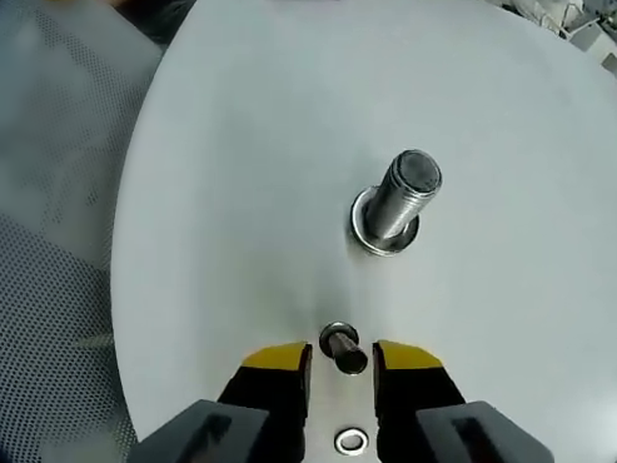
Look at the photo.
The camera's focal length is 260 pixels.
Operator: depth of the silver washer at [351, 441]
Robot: 0.113 m
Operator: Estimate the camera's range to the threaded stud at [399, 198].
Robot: 0.090 m
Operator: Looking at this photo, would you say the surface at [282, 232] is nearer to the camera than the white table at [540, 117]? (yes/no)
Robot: yes
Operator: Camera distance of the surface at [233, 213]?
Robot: 0.154 m
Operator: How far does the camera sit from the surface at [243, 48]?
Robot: 0.205 m
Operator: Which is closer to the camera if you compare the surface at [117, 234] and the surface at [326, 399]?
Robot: the surface at [326, 399]
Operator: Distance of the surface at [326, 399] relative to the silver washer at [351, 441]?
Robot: 0.032 m
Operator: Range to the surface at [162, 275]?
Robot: 0.144 m
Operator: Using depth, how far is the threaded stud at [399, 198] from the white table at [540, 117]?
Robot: 0.252 m
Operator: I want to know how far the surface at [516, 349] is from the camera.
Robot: 0.121 m
